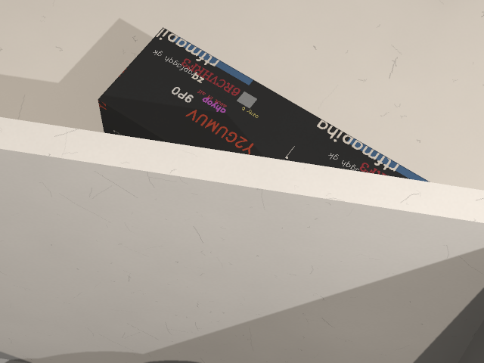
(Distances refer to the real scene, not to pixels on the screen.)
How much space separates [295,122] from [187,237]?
0.147 metres

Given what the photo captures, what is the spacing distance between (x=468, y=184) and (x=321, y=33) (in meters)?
0.098

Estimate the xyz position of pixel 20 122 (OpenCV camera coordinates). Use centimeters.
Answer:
(-5.4, -1.4, 25.8)

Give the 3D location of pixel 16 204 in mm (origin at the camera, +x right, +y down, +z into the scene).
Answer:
(-60, 6, 281)

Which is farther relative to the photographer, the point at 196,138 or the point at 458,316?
the point at 196,138

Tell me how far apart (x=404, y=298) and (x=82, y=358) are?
144mm

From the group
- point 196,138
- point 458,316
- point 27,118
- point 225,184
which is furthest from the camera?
point 27,118

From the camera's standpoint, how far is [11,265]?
0.318 m

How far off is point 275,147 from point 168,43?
0.217 feet

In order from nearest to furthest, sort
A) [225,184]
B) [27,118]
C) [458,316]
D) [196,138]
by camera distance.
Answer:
[225,184] < [458,316] < [196,138] < [27,118]

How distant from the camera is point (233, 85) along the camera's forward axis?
427 millimetres

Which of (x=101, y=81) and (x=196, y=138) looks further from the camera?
(x=101, y=81)

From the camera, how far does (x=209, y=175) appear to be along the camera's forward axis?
0.252 m

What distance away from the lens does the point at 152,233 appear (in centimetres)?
28.2

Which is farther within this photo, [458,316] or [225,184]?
[458,316]

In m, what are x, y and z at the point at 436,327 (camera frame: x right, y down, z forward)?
(0.057, 0.042, 0.306)

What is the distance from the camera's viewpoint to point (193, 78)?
1.404 feet

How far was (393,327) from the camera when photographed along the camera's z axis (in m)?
0.312

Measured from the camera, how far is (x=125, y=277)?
0.313 metres

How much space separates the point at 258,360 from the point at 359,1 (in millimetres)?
204

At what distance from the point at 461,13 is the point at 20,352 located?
0.252 meters

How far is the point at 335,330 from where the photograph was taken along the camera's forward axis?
32.2 centimetres

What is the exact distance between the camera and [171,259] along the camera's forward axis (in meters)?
0.295
